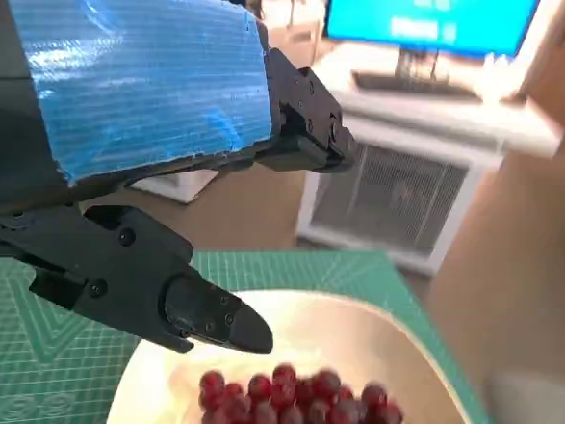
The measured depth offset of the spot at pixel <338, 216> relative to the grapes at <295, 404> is 1270 mm.
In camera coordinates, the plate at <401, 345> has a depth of 310 mm.
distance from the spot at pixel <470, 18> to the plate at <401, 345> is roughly 1027 mm
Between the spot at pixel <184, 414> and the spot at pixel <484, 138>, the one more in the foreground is the spot at pixel <184, 414>.
